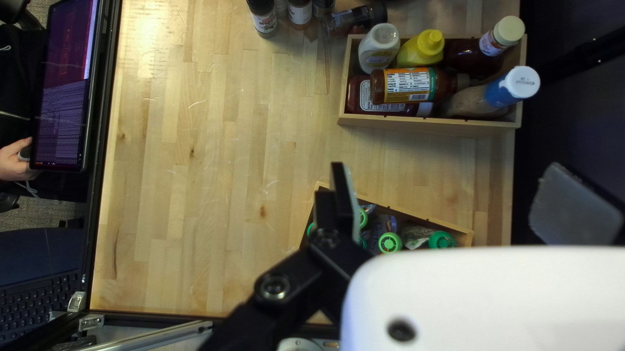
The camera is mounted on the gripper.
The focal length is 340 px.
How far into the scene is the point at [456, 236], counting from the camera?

about 53.8 centimeters

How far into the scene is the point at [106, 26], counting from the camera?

about 64.2 centimeters

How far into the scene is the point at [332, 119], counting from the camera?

about 64.5 centimeters

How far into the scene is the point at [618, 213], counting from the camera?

about 11.5 centimeters

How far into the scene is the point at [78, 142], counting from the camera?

about 63.5 centimeters

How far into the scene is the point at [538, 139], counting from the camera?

about 80.9 centimeters

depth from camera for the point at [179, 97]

about 64.9 centimeters

